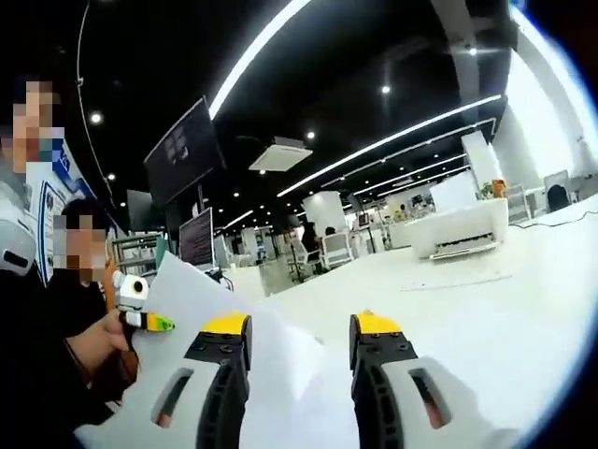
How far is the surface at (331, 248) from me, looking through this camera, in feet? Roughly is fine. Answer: approx. 10 feet
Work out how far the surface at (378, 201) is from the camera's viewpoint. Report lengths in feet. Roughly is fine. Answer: approx. 17 feet
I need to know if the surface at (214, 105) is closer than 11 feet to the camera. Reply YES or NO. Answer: YES
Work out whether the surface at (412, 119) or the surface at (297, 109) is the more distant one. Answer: the surface at (412, 119)
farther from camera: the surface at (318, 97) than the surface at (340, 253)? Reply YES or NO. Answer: NO
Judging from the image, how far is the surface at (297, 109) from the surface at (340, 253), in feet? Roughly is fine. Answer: approx. 8 feet
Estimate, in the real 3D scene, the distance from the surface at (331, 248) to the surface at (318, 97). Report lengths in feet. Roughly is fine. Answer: approx. 8 feet
